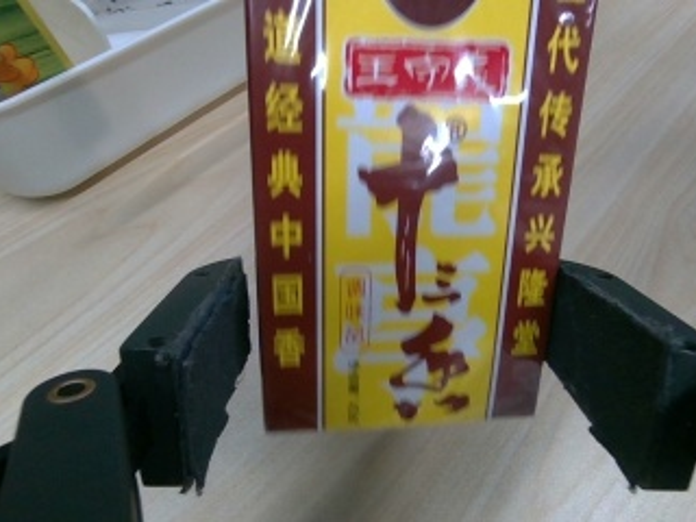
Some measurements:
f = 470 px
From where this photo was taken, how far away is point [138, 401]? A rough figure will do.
62 mm
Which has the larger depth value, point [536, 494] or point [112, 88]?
point [112, 88]
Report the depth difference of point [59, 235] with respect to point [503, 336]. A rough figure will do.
97 mm
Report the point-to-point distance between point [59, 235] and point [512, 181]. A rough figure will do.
176 mm
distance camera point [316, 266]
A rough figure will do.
82 mm
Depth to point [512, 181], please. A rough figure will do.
81 mm
